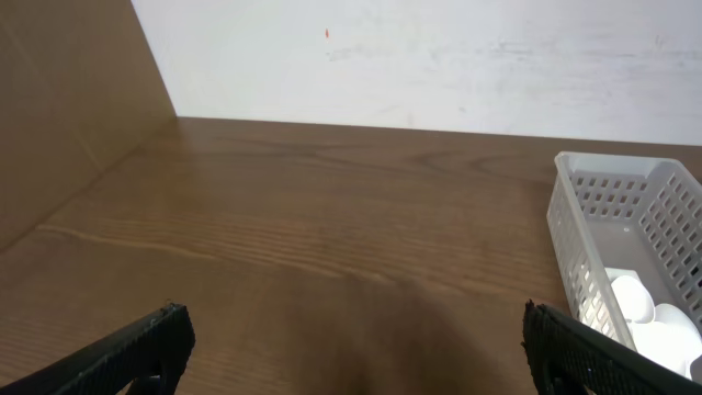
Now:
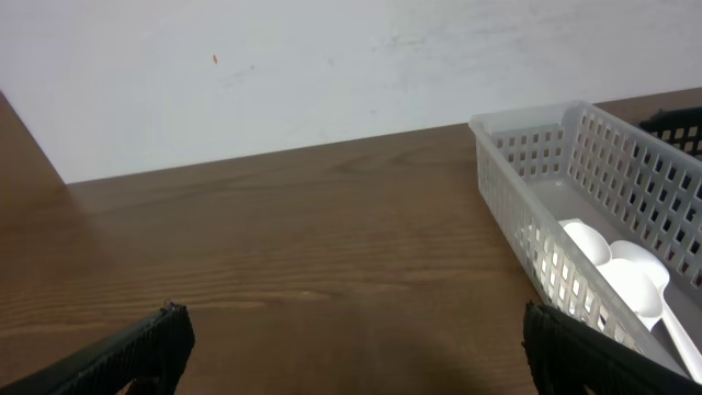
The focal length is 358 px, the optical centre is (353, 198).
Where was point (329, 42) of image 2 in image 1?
[437, 37]
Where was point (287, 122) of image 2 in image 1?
[379, 102]
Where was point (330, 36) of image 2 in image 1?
[440, 32]
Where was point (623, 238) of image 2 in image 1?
[672, 302]
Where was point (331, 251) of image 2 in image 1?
[402, 243]
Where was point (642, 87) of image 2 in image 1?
out of view
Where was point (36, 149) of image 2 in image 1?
[160, 84]
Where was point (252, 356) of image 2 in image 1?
[330, 317]
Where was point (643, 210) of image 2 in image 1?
out of view
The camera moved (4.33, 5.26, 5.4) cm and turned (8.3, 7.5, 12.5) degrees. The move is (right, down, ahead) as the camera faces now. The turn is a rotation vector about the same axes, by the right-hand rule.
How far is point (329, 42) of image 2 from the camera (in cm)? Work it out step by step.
In image 1: (437, 37)
Lens distortion: small
Corrected for the turn = (437, 37) rotated by (-8.3, -7.5, -12.5) degrees = (357, 89)
Parallax in y = 89 - 42 = 47 px
Pixels from centre = 89 - 198 = -109 px
Depth = (focal length × move down - pixels from centre × move ahead) / parallax = (358 × 5.26 - (-109) × 5.4) / 47 = (1883.08 - (-588.6)) / 47 = 2471.68 / 47 = 52.6 cm
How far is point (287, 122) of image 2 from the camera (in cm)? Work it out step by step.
In image 1: (379, 102)
Lens distortion: small
Corrected for the turn = (379, 102) rotated by (-8.3, -7.5, -12.5) degrees = (317, 157)
Parallax in y = 157 - 122 = 35 px
Pixels from centre = 157 - 198 = -41 px
Depth = (focal length × move down - pixels from centre × move ahead) / parallax = (358 × 5.26 - (-41) × 5.4) / 35 = (1883.08 - (-221.4)) / 35 = 2104.48 / 35 = 60.1 cm
